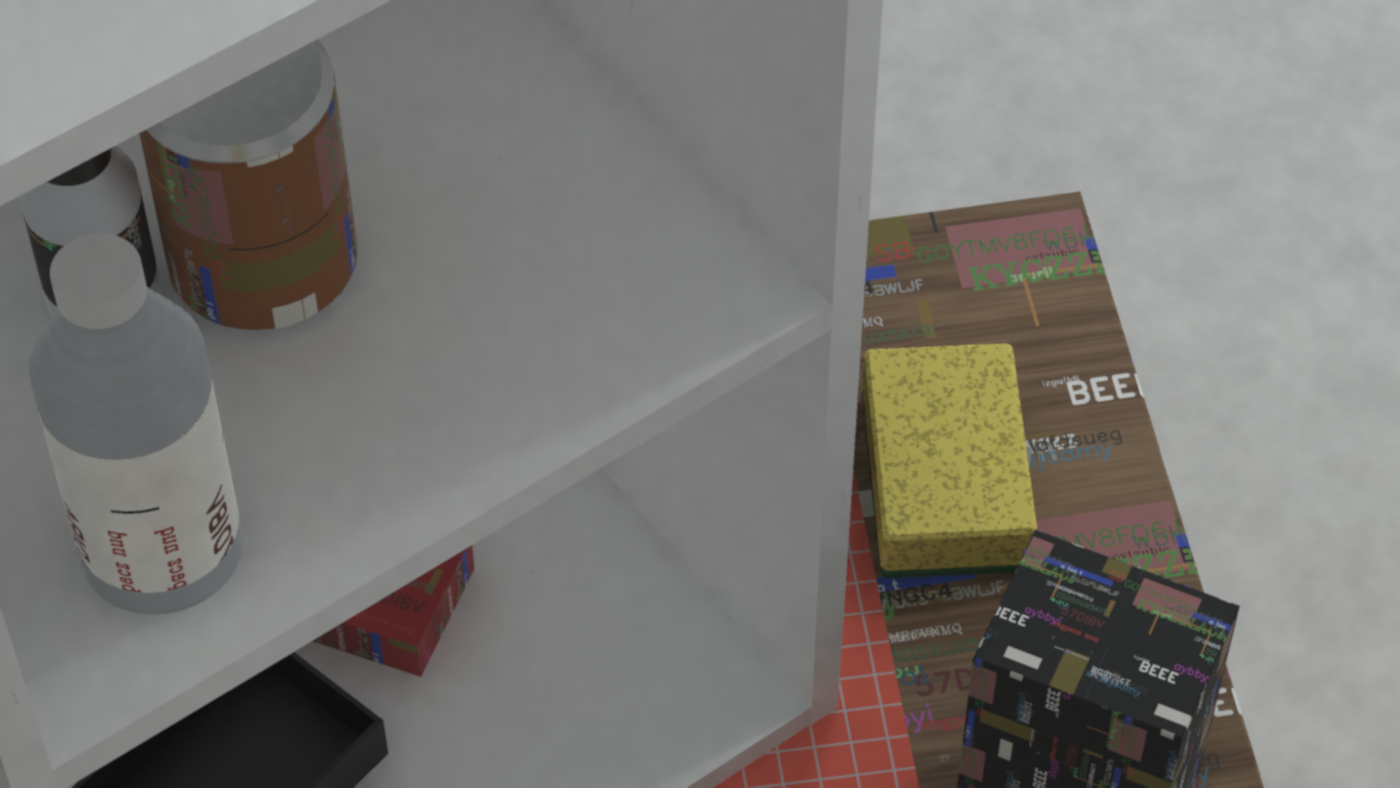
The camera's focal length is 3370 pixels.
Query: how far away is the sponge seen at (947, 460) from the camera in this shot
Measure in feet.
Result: 5.3 feet.
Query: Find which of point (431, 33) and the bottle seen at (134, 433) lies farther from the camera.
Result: Point (431, 33).
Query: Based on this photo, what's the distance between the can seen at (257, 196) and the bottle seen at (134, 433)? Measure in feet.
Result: 0.4 feet.
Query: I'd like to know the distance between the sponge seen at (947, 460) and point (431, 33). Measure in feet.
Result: 1.2 feet.
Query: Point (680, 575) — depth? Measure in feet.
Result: 5.2 feet.
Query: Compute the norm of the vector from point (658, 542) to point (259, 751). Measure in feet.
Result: 0.7 feet.
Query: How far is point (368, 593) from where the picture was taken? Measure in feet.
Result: 4.1 feet.
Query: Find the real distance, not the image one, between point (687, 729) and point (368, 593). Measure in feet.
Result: 1.1 feet.
